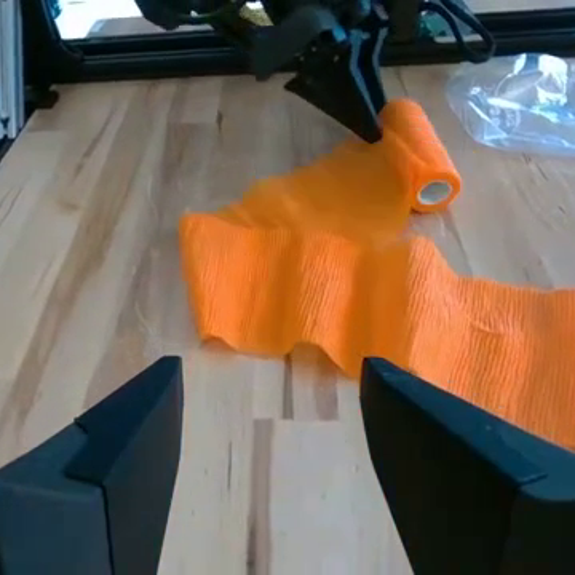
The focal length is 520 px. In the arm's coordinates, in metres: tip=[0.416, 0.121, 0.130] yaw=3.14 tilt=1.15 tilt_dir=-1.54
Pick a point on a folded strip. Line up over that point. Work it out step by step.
Folded strip: at (409, 321)
Where the gripper would land: below the picture
Gap right in the picture ≈ 0.074 m
Gap up in the picture ≈ 0.113 m
Picture right, in the arm's axes = (cos(yaw), sin(yaw)) = (cos(3.14), sin(3.14)) = (-1.000, 0.002)
Picture up, in the arm's axes = (-sin(yaw), cos(yaw)) = (-0.002, -1.000)
Move = gap right × picture right + gap up × picture up = 0.074 × (-1.000, 0.002) + 0.113 × (-0.002, -1.000) = (-0.074, -0.113) m
New position = tip + move = (0.416, 0.121) + (-0.074, -0.113) = (0.342, 0.008) m
Distance to move = √((-0.074)² + (-0.113)²) = 0.135 m
Lined up to begin with (within 0.02 m)? 0.135 ≥ 0.02, so no
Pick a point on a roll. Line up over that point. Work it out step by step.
Roll: at (424, 158)
Where the gripper would land: below the picture
Gap right in the picture ≈ 0.115 m
Gap up in the picture ≈ 0.245 m
Picture right, in the arm's axes = (cos(yaw), sin(yaw)) = (cos(3.14), sin(3.14)) = (-1.000, 0.002)
Picture up, in the arm's axes = (-sin(yaw), cos(yaw)) = (-0.002, -1.000)
Move = gap right × picture right + gap up × picture up = 0.115 × (-1.000, 0.002) + 0.245 × (-0.002, -1.000) = (-0.115, -0.245) m
New position = tip + move = (0.416, 0.121) + (-0.115, -0.245) = (0.301, -0.124) m
Distance to move = √((-0.115)² + (-0.245)²) = 0.271 m
Lined up to begin with (within 0.02 m)? 0.271 ≥ 0.02, so no
